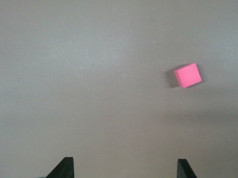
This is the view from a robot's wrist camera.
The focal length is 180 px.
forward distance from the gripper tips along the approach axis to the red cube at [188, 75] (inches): 15.0
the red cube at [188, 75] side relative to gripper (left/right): right
